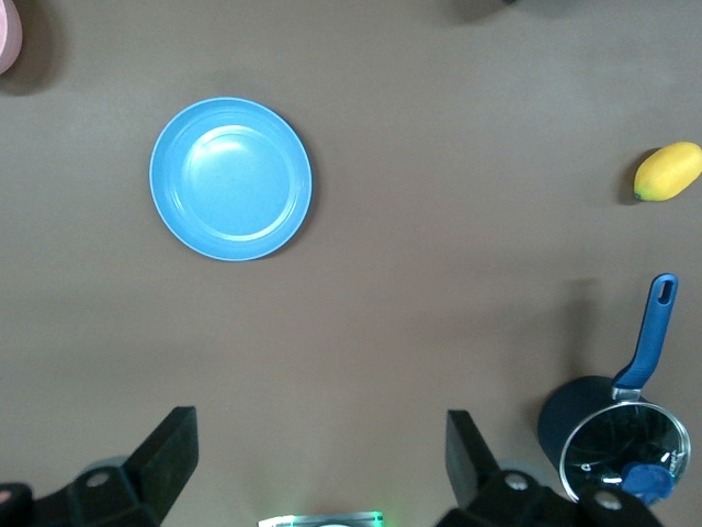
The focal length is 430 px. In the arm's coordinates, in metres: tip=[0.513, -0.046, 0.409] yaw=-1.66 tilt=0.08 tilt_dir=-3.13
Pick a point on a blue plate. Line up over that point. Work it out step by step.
Blue plate: pixel (230, 165)
Going straight down, the gripper lands at: (340, 249)
Error right in the picture ≈ -0.136 m
Error up in the picture ≈ 0.111 m
Picture right, in the arm's axes = (cos(yaw), sin(yaw)) = (cos(-1.66), sin(-1.66)) = (-0.089, -0.996)
Picture up, in the arm's axes = (-sin(yaw), cos(yaw)) = (0.996, -0.089)
Move = error right × picture right + error up × picture up = -0.136 × (-0.089, -0.996) + 0.111 × (0.996, -0.089) = (0.123, 0.126) m
New position = tip + move = (0.513, -0.046) + (0.123, 0.126) = (0.636, 0.080) m
Length of the move = √(0.123² + 0.126²) = 0.176 m
Lined up to begin with (within 0.02 m)? 0.176 ≥ 0.02, so no
